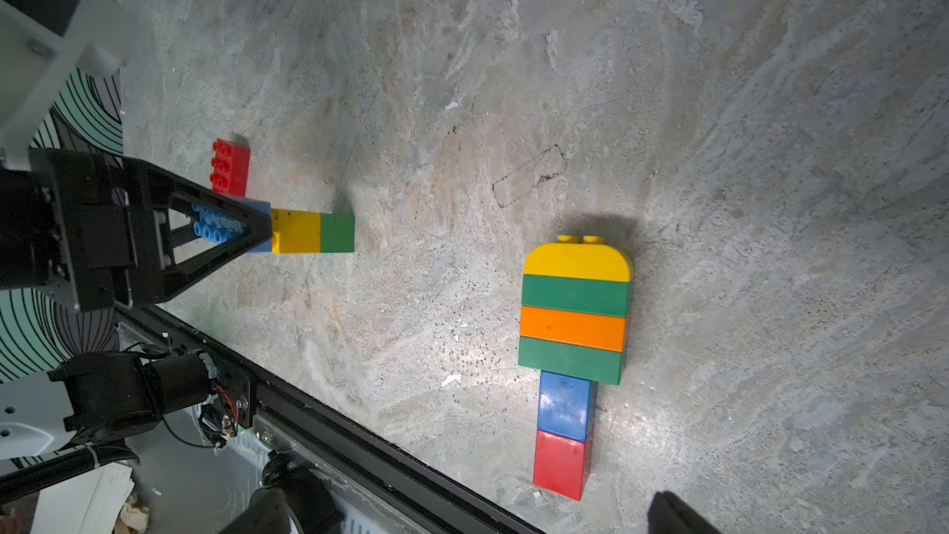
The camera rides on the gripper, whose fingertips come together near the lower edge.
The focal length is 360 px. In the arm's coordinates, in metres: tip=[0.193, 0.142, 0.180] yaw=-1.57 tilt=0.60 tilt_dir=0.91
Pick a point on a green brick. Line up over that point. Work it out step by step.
Green brick: at (570, 360)
Where the gripper would land: (579, 372)
Error right in the image ≈ -0.006 m
Error up in the image ≈ 0.006 m
Image right, in the arm's axes = (cos(yaw), sin(yaw)) = (cos(-1.57), sin(-1.57)) = (0.001, -1.000)
Image up, in the arm's axes = (-sin(yaw), cos(yaw)) = (1.000, 0.001)
Move = error right * image right + error up * image up = -0.006 * (0.001, -1.000) + 0.006 * (1.000, 0.001) = (0.006, 0.006) m
Goal = tip + move = (0.193, 0.142) + (0.006, 0.006) = (0.199, 0.148) m
Distance to move = sqrt(0.006^2 + 0.006^2) = 0.008 m
Lined up before the move (within 0.02 m)? 0.008 < 0.02, so yes
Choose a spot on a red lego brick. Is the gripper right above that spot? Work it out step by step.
Red lego brick: at (559, 469)
Where the gripper would land: (579, 372)
Error right in the image ≈ -0.011 m
Error up in the image ≈ -0.064 m
Image right, in the arm's axes = (cos(yaw), sin(yaw)) = (cos(-1.57), sin(-1.57)) = (0.001, -1.000)
Image up, in the arm's axes = (-sin(yaw), cos(yaw)) = (1.000, 0.001)
Move = error right * image right + error up * image up = -0.011 * (0.001, -1.000) + (-0.064) * (1.000, 0.001) = (-0.064, 0.011) m
Goal = tip + move = (0.193, 0.142) + (-0.064, 0.011) = (0.129, 0.153) m
Distance to move = sqrt((-0.064)^2 + 0.011^2) = 0.065 m
Lined up (within 0.02 m)? 0.065 >= 0.02, so no
